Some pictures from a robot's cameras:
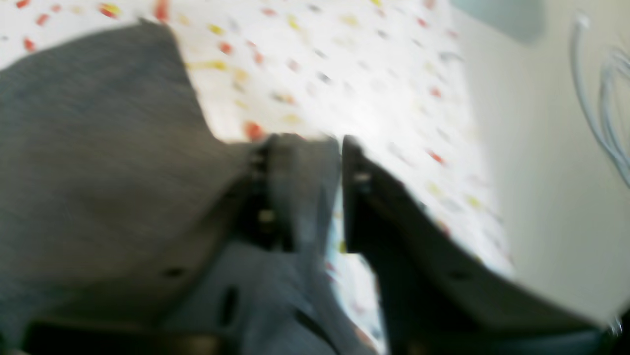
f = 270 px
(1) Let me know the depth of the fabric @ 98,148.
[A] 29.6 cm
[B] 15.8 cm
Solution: [B]
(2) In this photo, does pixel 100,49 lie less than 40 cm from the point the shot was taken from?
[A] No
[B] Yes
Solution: [B]
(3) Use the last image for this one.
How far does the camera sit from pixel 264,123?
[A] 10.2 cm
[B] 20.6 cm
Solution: [B]
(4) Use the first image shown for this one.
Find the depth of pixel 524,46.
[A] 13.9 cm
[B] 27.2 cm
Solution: [B]
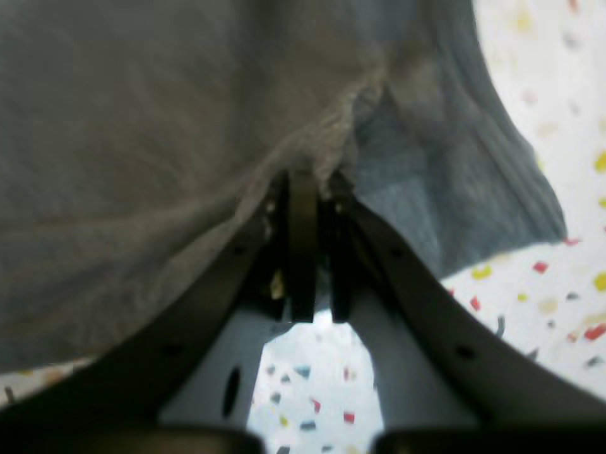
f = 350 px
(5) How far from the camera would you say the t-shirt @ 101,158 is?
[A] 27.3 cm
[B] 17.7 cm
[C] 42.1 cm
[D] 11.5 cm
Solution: [B]
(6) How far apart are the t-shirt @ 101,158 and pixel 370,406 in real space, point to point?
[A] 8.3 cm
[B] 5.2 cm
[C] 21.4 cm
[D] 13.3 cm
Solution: [C]
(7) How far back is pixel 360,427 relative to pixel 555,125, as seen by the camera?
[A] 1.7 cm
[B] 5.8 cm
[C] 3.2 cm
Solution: [C]
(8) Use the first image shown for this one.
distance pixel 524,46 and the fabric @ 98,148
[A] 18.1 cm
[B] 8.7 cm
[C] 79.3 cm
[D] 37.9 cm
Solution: [D]
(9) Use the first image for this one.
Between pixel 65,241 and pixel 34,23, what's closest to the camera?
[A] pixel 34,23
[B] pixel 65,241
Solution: [B]
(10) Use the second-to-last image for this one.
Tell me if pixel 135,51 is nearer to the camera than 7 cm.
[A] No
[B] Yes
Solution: [A]
